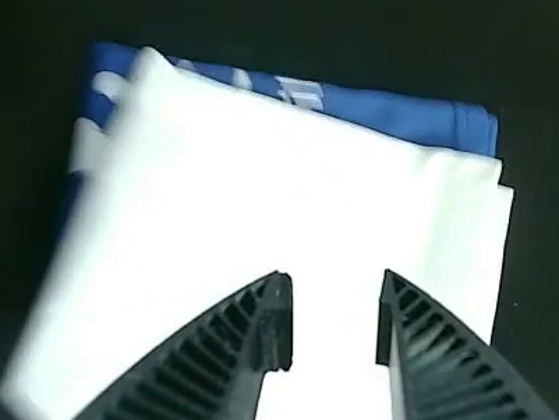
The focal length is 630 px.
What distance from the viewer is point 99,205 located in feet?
0.77

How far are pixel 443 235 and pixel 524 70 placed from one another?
0.12m

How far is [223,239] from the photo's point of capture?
24.6 centimetres

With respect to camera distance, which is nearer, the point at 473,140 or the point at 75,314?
the point at 75,314

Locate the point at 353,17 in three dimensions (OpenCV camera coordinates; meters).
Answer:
(0.037, -0.097, 0.314)

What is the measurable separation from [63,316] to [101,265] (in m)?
0.02

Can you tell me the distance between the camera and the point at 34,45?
27.3cm

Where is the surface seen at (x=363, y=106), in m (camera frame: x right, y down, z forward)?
(0.040, -0.050, 0.301)

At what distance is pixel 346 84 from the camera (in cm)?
30.7

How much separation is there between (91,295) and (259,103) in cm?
10.0

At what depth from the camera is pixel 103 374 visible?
22.2cm

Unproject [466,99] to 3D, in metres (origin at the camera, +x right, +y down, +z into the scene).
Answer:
(0.098, -0.058, 0.323)

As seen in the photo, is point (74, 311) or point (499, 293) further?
point (499, 293)

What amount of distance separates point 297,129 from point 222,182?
4.1 centimetres

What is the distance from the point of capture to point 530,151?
1.077 feet

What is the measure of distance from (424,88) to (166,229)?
0.514 feet

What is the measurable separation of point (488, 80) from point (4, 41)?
23.2 centimetres

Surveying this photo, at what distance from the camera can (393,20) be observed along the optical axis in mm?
320

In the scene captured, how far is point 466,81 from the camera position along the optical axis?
1.067 ft

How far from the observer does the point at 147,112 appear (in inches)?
9.79
